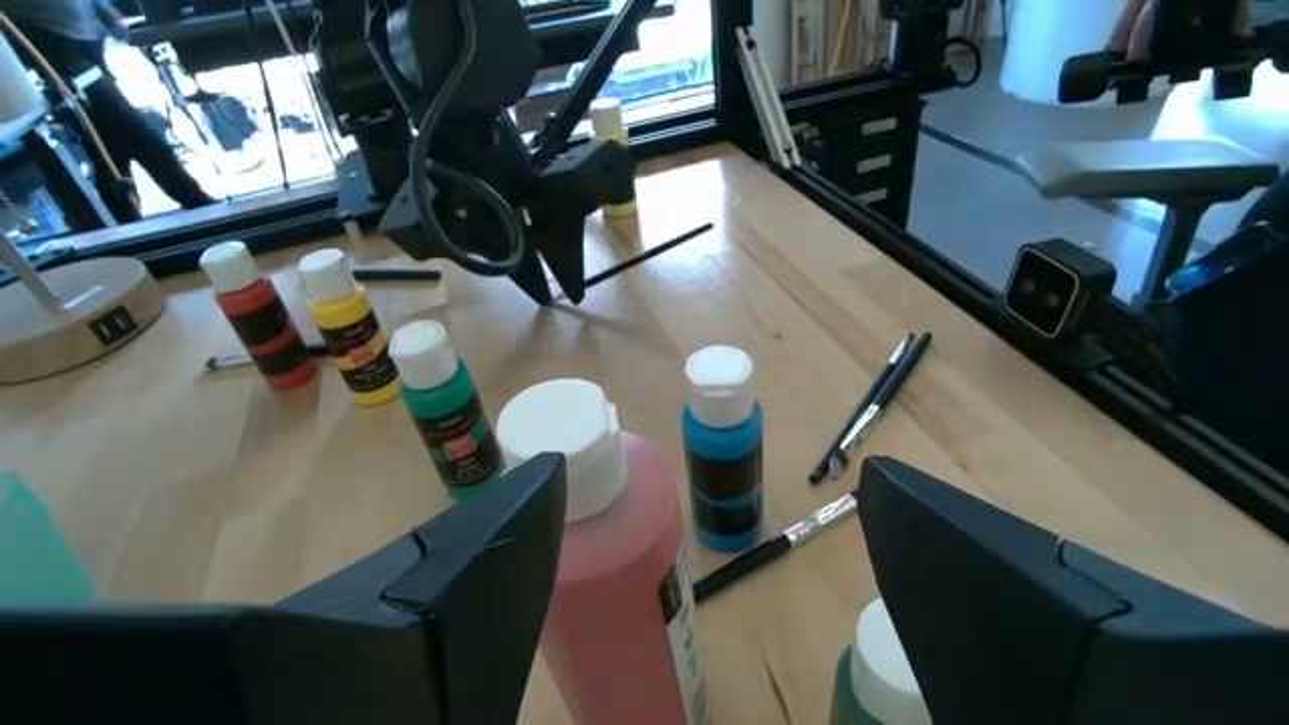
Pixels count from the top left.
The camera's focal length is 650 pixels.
<question>Cropping steadily from the left border, which object starts losing pixels first: the red bottle at column 248, row 299 or the pink-red bottle at column 619, row 645?</question>
<answer>the red bottle</answer>
<question>If the blue bottle at column 722, row 411 were exchanged with the green bottle at column 440, row 395, would the blue bottle at column 722, row 411 have to travel leftward in the camera's view?</question>
<answer>yes</answer>
<question>If you trim the photo inward from its right edge, which gets cut off first, the red bottle at column 248, row 299 or the pink-red bottle at column 619, row 645?</question>
<answer>the pink-red bottle</answer>
<question>In a mirror-image copy of this picture, where would the green bottle at column 440, row 395 be relative to the blue bottle at column 722, row 411: left or right?</question>
<answer>right</answer>
